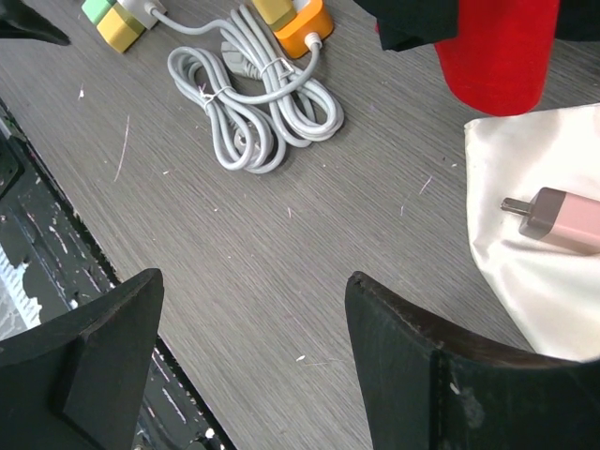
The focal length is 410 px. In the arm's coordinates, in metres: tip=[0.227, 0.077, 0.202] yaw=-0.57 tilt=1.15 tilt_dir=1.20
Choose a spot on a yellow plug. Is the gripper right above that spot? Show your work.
Yellow plug: at (312, 21)
Going straight down, the gripper lands at: (352, 303)
Error right in the picture ≈ -0.015 m
Error up in the picture ≈ 0.241 m
Picture right, in the arm's axes = (cos(yaw), sin(yaw)) = (cos(-0.57), sin(-0.57)) = (0.842, -0.540)
Picture up, in the arm's axes = (-sin(yaw), cos(yaw)) = (0.540, 0.842)
Move = error right × picture right + error up × picture up = -0.015 × (0.842, -0.540) + 0.241 × (0.540, 0.842) = (0.118, 0.211) m
Target = tip + move = (0.227, 0.077) + (0.118, 0.211) = (0.345, 0.288) m
Length of the move = √(0.118² + 0.211²) = 0.242 m
Lined up (within 0.02 m)? 0.242 ≥ 0.02, so no
